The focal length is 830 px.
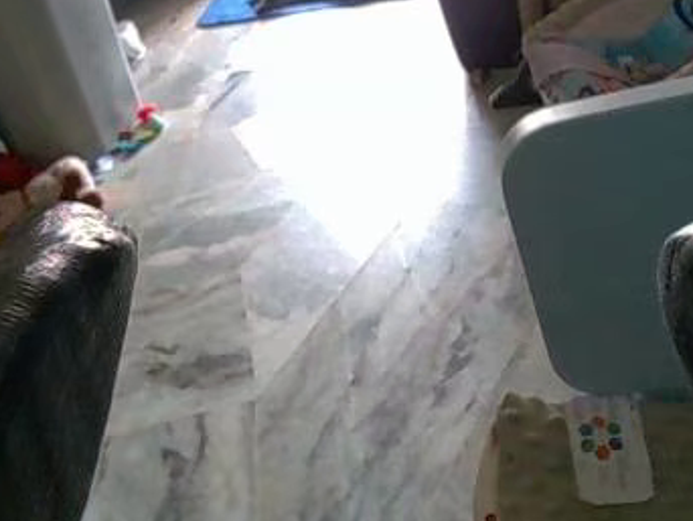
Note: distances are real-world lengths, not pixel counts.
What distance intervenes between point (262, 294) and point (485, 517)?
3.025ft

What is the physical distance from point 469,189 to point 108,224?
144.3 centimetres

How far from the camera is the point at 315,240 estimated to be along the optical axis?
148.6cm

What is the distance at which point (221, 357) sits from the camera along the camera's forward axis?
131.2 centimetres

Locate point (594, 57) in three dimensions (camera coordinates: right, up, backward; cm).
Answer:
(43.0, 35.0, -141.4)

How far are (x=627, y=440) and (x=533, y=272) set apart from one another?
0.379ft

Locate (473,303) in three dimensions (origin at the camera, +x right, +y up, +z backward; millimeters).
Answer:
(196, -66, -1287)

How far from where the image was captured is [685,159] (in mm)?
446

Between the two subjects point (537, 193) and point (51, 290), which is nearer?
point (51, 290)

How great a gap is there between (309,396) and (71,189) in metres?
0.781

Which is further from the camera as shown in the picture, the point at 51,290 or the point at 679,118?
the point at 679,118

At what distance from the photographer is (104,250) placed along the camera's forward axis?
8.7 cm

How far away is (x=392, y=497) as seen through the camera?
105.8 centimetres

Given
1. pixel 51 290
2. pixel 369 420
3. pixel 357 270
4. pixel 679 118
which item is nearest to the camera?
pixel 51 290

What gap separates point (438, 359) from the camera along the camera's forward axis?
1.213 metres

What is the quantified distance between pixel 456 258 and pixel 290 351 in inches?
12.44

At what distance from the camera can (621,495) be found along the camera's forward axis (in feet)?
1.583

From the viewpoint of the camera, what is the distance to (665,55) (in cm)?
142.3

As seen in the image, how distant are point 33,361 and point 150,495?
3.730 feet

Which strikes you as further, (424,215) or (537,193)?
(424,215)

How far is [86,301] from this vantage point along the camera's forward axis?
0.080 meters

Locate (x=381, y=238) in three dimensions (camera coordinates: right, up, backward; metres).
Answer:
(0.063, 0.038, -1.452)

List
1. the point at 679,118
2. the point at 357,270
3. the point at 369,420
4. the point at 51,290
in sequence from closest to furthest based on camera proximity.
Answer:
the point at 51,290 < the point at 679,118 < the point at 369,420 < the point at 357,270
